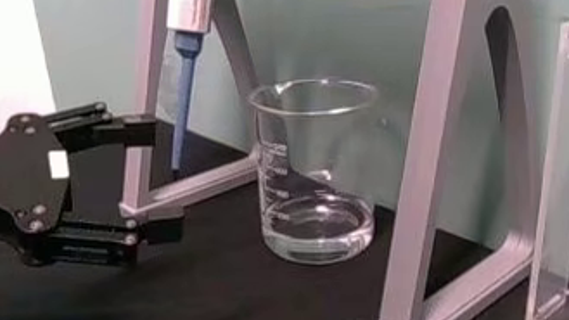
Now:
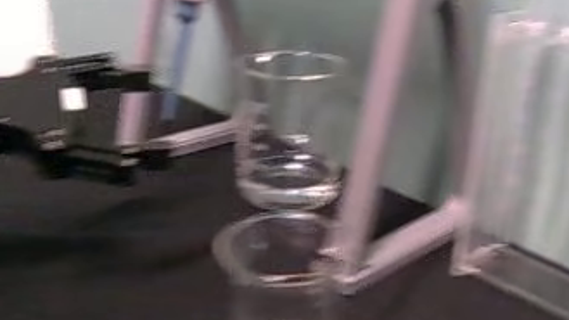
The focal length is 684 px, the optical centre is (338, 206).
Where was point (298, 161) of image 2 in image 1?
[327, 203]
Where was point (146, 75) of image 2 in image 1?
[144, 123]
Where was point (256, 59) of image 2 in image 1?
[270, 91]
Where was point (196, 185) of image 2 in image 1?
[213, 239]
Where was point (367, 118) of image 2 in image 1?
[414, 158]
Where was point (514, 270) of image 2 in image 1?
out of view
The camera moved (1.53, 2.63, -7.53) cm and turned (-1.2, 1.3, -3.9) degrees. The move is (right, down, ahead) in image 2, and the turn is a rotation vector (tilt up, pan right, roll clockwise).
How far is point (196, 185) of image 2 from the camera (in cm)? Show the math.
Match in image 1: (213, 239)
Lens distortion: small
Corrected for the turn = (213, 239) rotated by (1.2, -1.3, 3.9) degrees = (196, 216)
Disparity in y = 216 − 185 = 31 px
Pixels from centre = 216 − 206 = 10 px
Depth = (focal length × move down − pixels from centre × move ahead) ÷ disparity = (684 × 2.63 − 10 × (-7.53)) ÷ 31 = (1798.92 − (-75.3)) ÷ 31 = 1874.22 ÷ 31 = 60.5 cm
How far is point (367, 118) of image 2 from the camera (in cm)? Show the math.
Match in image 1: (414, 158)
Lens distortion: small
Corrected for the turn = (414, 158) rotated by (1.2, -1.3, 3.9) degrees = (402, 148)
Disparity in x = 402 − 367 = 35 px
Pixels from centre = 402 − 338 = 64 px
Depth = (focal length × move right − pixels from centre × move ahead) ÷ disparity = (684 × 1.53 − 64 × (-7.53)) ÷ 35 = (1046.52 − (-481.92)) ÷ 35 = 1528.44 ÷ 35 = 43.7 cm
